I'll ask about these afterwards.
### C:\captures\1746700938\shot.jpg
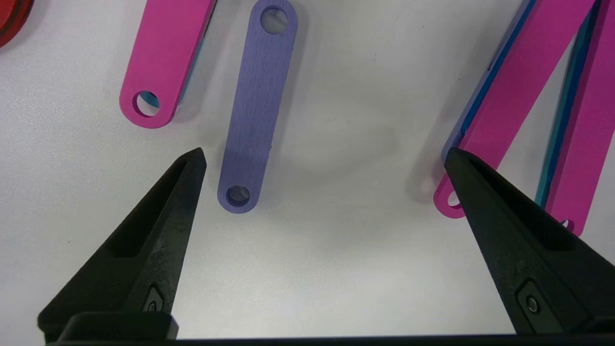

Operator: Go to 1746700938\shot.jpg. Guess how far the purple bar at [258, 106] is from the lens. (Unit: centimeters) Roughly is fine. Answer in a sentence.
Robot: The purple bar at [258, 106] appears at a camera distance of 12cm.
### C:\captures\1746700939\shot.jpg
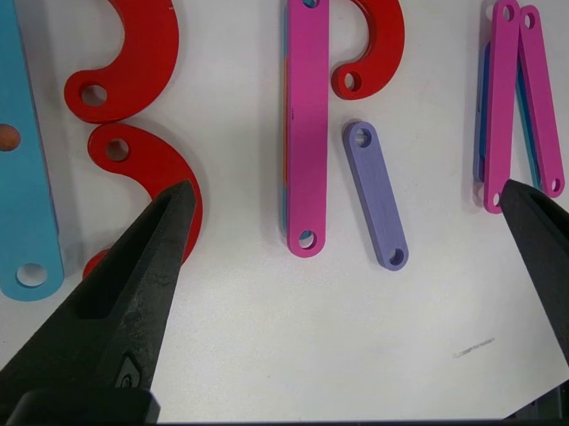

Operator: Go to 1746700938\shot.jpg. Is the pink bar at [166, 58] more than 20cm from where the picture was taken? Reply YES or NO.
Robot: NO
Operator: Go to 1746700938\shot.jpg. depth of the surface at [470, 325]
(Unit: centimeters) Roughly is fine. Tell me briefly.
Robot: The camera is separated from the surface at [470, 325] by 17cm.
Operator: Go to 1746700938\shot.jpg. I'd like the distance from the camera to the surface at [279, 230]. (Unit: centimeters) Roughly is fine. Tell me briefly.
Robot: The scene depth at the surface at [279, 230] is 15cm.
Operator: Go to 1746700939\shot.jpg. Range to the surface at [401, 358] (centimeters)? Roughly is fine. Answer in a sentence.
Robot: The camera sees the surface at [401, 358] at a depth of 24cm.
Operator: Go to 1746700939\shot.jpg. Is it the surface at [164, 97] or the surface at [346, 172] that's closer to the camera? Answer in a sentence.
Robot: Between the surface at [346, 172] and the surface at [164, 97], the nearer to the camera turns out to be the surface at [164, 97].
